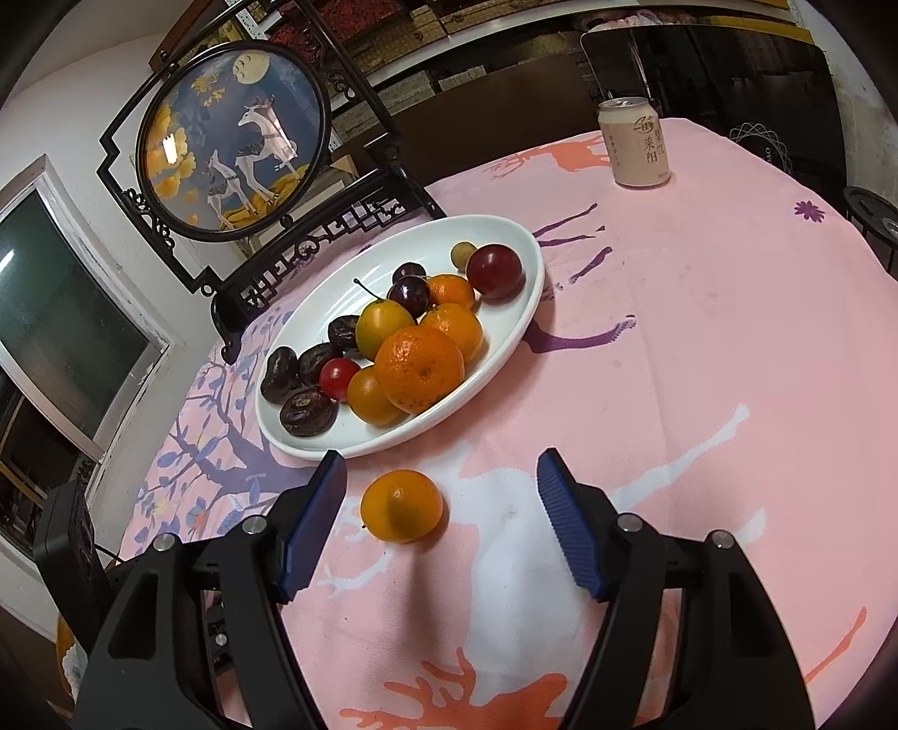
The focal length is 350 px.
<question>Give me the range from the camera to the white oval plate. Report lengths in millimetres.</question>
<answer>The depth is 331 millimeters.</answer>
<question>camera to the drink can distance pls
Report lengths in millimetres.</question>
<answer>224 millimeters from the camera.</answer>
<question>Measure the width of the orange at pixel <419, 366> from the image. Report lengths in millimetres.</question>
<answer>43 millimeters wide.</answer>
